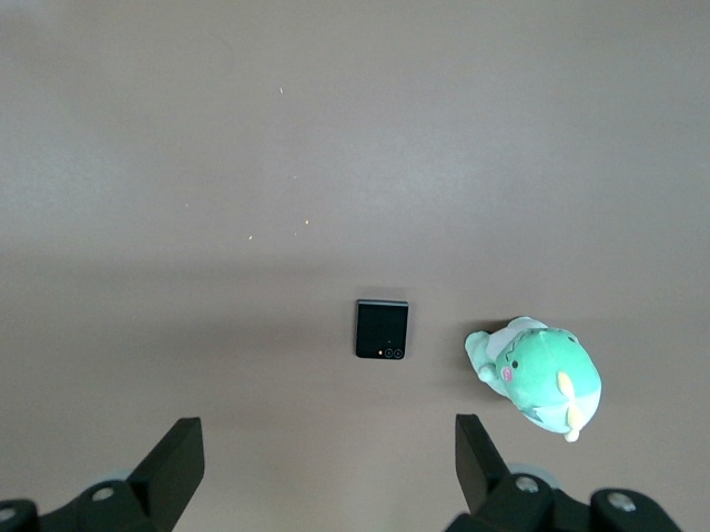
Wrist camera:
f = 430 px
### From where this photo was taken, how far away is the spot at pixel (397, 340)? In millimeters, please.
Approximately 609 millimeters

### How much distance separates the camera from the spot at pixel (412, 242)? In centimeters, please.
Approximately 60.1 centimeters

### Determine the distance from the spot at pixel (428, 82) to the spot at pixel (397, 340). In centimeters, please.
Approximately 35.6 centimeters

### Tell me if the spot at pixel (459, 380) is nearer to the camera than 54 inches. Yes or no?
Yes

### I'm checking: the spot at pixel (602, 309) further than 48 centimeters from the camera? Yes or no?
Yes

